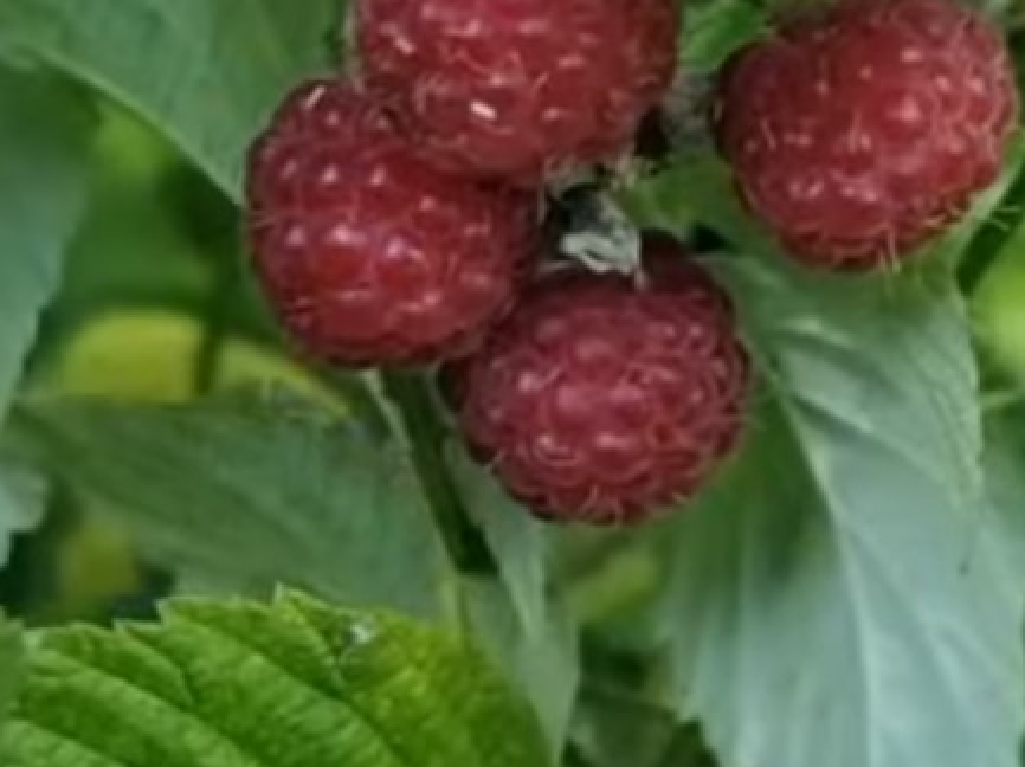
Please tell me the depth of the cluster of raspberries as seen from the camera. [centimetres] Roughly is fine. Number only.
29
